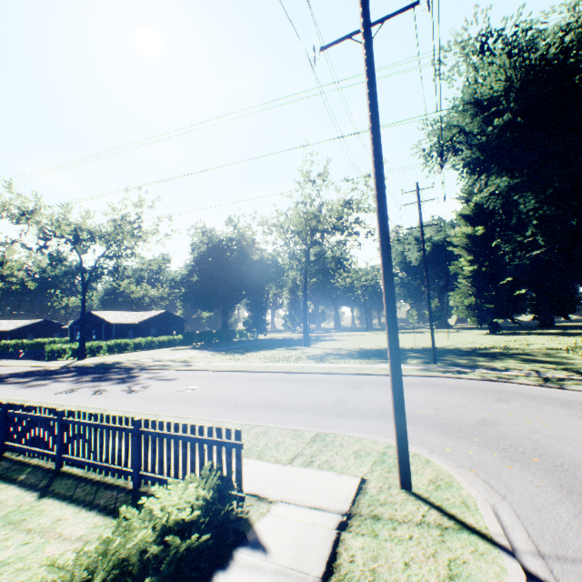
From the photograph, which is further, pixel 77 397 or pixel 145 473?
pixel 77 397

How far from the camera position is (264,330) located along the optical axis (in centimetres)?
6562

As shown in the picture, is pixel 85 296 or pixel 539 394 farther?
pixel 85 296

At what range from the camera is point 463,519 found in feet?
13.7

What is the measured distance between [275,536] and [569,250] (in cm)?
5135

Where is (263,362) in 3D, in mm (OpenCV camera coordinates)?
(-2247, 5784, 23578)

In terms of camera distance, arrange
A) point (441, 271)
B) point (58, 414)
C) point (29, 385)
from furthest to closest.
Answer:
point (441, 271) → point (29, 385) → point (58, 414)

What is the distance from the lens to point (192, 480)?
4.54 metres

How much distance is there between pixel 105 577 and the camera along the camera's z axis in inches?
114

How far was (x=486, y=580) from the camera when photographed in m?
3.20

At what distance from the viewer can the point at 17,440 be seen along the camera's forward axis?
24.5ft

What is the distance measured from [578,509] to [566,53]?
34.1 metres

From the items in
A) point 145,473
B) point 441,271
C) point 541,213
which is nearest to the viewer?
point 145,473

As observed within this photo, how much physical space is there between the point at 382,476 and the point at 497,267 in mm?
48166

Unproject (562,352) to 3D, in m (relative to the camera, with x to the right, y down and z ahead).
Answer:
(19.53, 4.42, 20.94)

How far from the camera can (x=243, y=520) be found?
173 inches

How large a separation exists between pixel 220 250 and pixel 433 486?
5424cm

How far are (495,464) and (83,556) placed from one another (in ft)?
22.5

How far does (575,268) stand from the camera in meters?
48.1

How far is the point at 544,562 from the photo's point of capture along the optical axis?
3.53 m

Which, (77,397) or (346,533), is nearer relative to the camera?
(346,533)

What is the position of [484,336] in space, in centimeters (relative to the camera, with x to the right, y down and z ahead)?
(2561, 609, 3856)

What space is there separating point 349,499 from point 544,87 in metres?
38.8
